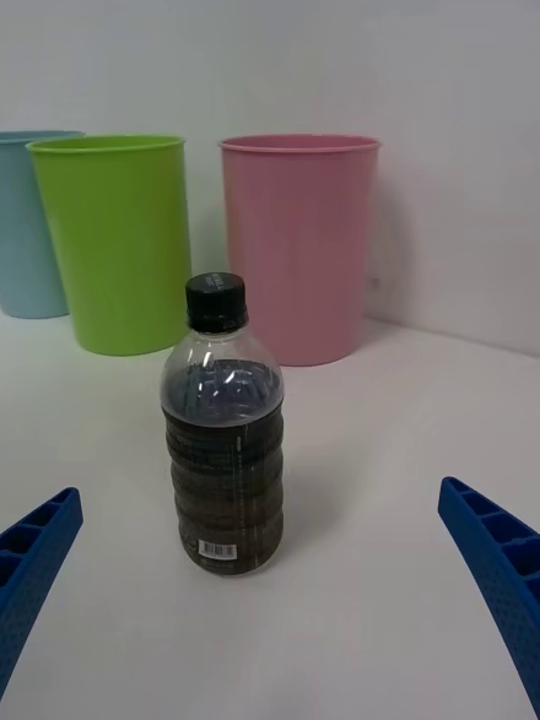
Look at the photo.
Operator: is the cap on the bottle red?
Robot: No, the cap is black.
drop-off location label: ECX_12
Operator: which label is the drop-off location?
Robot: ECX_12
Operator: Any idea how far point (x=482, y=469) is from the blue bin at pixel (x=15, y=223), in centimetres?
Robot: 57.6 cm
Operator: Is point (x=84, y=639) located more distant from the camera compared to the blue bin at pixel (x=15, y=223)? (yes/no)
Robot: no
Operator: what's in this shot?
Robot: A bottle with a dark wrapper stands on a white surface in front of blue, green and pink bins, with blue gripper fingers at the sides.
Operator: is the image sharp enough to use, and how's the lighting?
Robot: It's a bit soft and the lighting is dim and diffuse, but the main objects are clear.
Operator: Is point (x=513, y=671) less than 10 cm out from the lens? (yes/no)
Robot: no
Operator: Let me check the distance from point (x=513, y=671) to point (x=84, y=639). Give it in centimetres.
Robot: 23.4 cm
